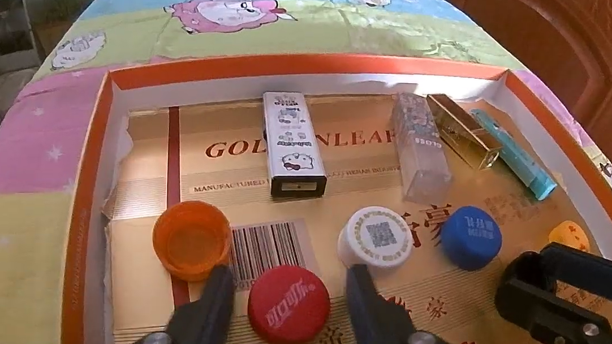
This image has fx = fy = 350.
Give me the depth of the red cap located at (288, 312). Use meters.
0.109
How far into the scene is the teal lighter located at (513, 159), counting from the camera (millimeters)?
192
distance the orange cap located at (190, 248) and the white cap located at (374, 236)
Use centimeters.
7.2
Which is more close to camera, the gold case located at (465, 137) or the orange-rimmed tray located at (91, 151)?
orange-rimmed tray
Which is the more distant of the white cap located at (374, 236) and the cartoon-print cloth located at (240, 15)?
cartoon-print cloth
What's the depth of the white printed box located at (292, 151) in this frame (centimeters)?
16.4
